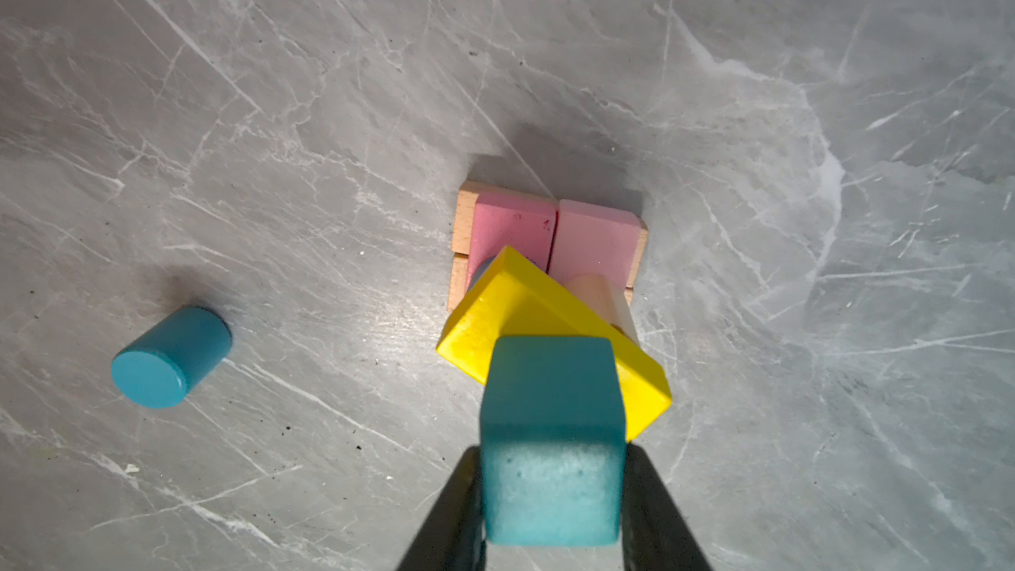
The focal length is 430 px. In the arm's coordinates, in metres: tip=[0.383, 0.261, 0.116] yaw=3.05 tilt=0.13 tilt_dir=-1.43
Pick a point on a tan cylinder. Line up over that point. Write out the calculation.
Tan cylinder: pixel (601, 293)
Spot straight below the gripper: (548, 468)
Error right in the image: about 0.016 m
Error up in the image: about 0.009 m
Image right, in the arm's axes = (cos(yaw), sin(yaw)) = (cos(3.05), sin(3.05)) = (-0.996, 0.091)
Image up, in the arm's axes = (-sin(yaw), cos(yaw)) = (-0.091, -0.996)
Move = error right * image right + error up * image up = 0.016 * (-0.996, 0.091) + 0.009 * (-0.091, -0.996) = (-0.017, -0.008) m
Goal = tip + move = (0.383, 0.261) + (-0.017, -0.008) = (0.366, 0.253) m
Length of the move = sqrt((-0.017)^2 + (-0.008)^2) = 0.019 m
Already lined up (within 0.02 m)? 0.019 < 0.02, so yes
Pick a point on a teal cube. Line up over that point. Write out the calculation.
Teal cube: pixel (548, 390)
Spot straight below the gripper: (548, 468)
Error right in the image: about 0.001 m
Error up in the image: about 0.016 m
Image right, in the arm's axes = (cos(yaw), sin(yaw)) = (cos(3.05), sin(3.05)) = (-0.996, 0.091)
Image up, in the arm's axes = (-sin(yaw), cos(yaw)) = (-0.091, -0.996)
Move = error right * image right + error up * image up = 0.001 * (-0.996, 0.091) + 0.016 * (-0.091, -0.996) = (-0.002, -0.016) m
Goal = tip + move = (0.383, 0.261) + (-0.002, -0.016) = (0.381, 0.245) m
Length of the move = sqrt((-0.002)^2 + (-0.016)^2) = 0.016 m
Already lined up (within 0.02 m)? 0.016 < 0.02, so yes
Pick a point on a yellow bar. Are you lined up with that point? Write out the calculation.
Yellow bar: pixel (524, 309)
Spot straight below the gripper: (548, 468)
Error right in the image: about -0.006 m
Error up in the image: about 0.023 m
Image right, in the arm's axes = (cos(yaw), sin(yaw)) = (cos(3.05), sin(3.05)) = (-0.996, 0.091)
Image up, in the arm's axes = (-sin(yaw), cos(yaw)) = (-0.091, -0.996)
Move = error right * image right + error up * image up = -0.006 * (-0.996, 0.091) + 0.023 * (-0.091, -0.996) = (0.004, -0.023) m
Goal = tip + move = (0.383, 0.261) + (0.004, -0.023) = (0.387, 0.238) m
Length of the move = sqrt(0.004^2 + (-0.023)^2) = 0.023 m
Lined up (within 0.02 m)? 0.023 >= 0.02, so no
